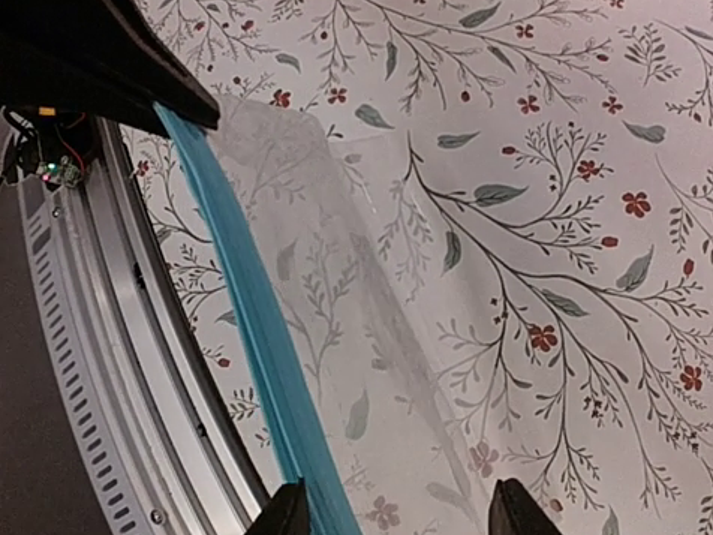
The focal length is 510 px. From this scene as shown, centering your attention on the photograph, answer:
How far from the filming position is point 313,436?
10.3 cm

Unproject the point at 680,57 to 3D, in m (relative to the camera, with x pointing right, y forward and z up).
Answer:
(0.217, 0.274, 0.140)

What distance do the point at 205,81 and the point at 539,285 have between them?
0.306 metres

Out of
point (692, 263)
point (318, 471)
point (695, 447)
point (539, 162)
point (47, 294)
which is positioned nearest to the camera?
point (318, 471)

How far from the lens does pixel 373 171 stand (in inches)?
12.67

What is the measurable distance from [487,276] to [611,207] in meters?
0.084

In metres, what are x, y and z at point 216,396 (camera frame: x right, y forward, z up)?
(-0.092, 0.319, -0.084)

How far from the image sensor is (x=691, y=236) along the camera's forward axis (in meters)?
0.248

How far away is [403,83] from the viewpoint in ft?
1.092

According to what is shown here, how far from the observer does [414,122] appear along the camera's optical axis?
12.68 inches

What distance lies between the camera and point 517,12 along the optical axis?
0.321 m

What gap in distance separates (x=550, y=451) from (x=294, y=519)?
0.203m

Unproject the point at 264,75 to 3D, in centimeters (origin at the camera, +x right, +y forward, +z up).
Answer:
(-7.3, 37.4, 14.8)

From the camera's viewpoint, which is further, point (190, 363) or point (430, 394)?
point (190, 363)

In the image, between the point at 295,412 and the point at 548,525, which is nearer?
the point at 548,525

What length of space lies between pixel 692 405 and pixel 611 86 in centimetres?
20.2

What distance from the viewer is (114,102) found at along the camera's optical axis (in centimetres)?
11.3

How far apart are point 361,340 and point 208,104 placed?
0.191m

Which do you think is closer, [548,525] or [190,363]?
[548,525]

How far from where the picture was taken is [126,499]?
31.5 centimetres

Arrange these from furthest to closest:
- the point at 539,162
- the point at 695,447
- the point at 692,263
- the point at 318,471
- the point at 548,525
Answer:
the point at 539,162 > the point at 692,263 > the point at 695,447 > the point at 318,471 > the point at 548,525

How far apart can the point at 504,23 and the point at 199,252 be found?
0.881 ft

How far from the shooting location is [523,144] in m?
0.295
